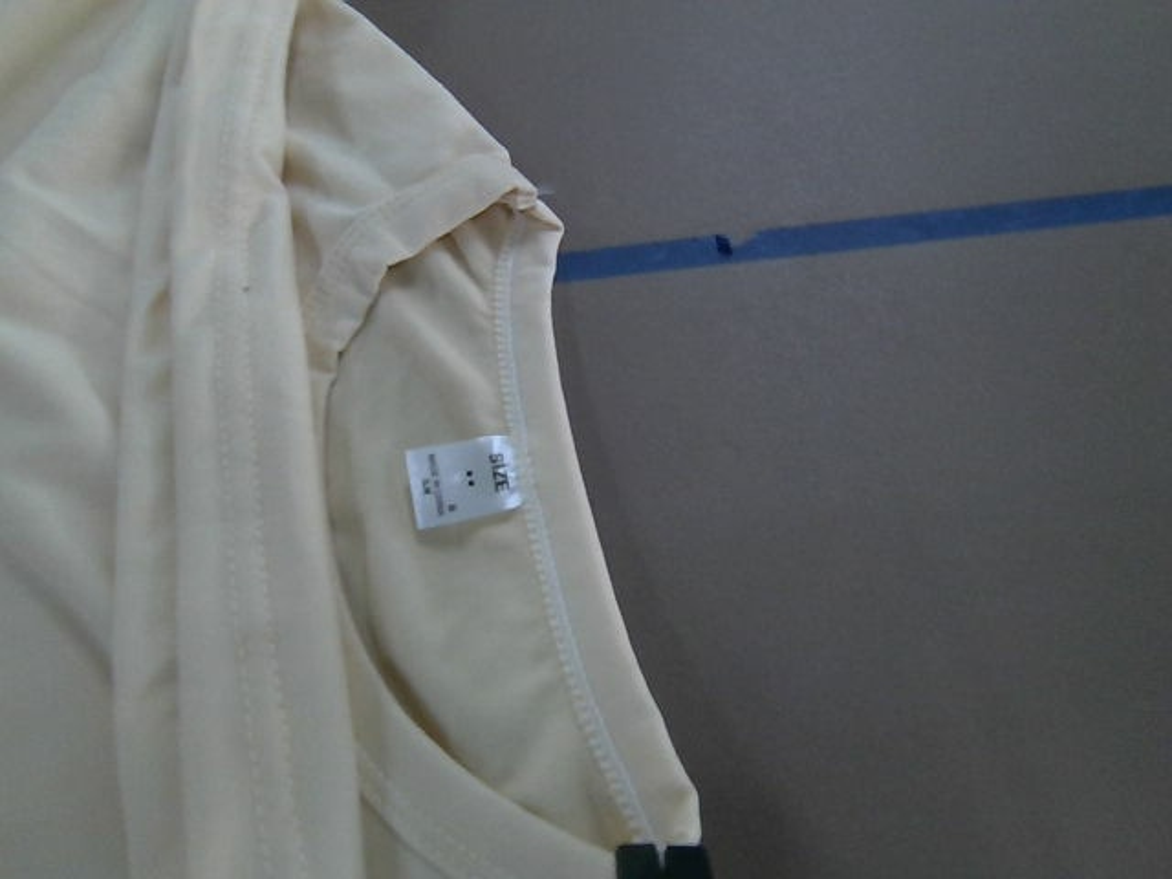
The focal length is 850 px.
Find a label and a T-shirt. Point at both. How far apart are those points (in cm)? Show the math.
Label: pixel (462, 480), depth: about 20.3 cm
T-shirt: pixel (315, 640), depth: about 18.0 cm
Gap in the image plane: about 4.3 cm
Depth gap = 20.3 - 18.0 = 2.3 cm
Total distance = sqrt(gap in the image plane^2 + depth gap^2) = sqrt(4.3^2 + 2.3^2) = 4.9 cm
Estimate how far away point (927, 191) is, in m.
0.245
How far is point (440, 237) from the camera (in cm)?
22.9
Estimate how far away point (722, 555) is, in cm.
20.7
